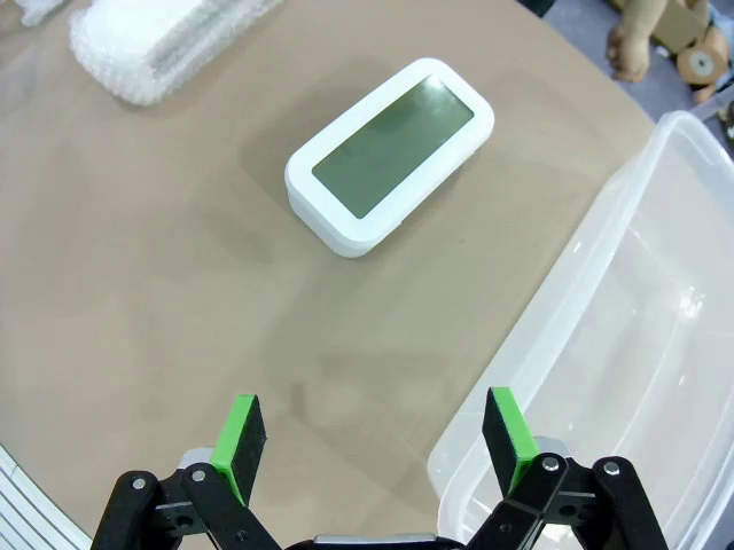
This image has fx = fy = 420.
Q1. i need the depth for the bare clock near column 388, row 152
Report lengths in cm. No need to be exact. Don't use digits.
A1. twenty-four centimetres

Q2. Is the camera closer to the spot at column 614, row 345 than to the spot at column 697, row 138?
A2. no

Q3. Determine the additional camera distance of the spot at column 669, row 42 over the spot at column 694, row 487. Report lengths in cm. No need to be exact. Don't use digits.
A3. one hundred twenty-two centimetres

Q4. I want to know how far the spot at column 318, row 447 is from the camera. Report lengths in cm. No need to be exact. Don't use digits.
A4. twenty-five centimetres

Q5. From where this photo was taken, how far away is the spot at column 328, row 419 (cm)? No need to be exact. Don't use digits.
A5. twenty-six centimetres

